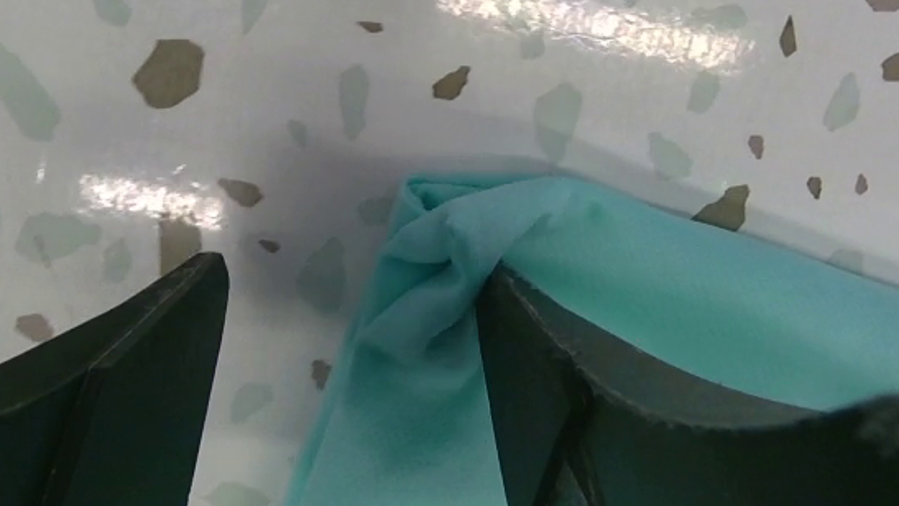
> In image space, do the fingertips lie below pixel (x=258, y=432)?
No.
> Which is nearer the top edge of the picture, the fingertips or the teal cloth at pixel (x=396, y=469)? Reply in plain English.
The fingertips are closer to the top edge than the teal cloth at pixel (x=396, y=469).
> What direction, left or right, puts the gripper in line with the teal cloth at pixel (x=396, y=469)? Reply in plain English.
In the photo, the teal cloth at pixel (x=396, y=469) is found to the right of the gripper.
